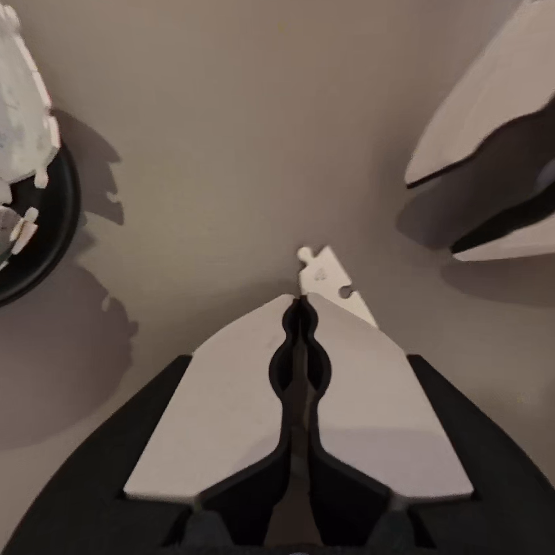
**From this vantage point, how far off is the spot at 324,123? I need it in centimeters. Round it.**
17 centimeters

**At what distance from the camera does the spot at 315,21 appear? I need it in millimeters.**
179 millimeters

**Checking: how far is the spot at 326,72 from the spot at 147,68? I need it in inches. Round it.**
3 inches

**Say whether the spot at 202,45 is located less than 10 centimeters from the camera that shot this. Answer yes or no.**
no

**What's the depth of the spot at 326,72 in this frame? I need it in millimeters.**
174 millimeters

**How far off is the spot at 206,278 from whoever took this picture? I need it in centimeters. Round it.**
15 centimeters

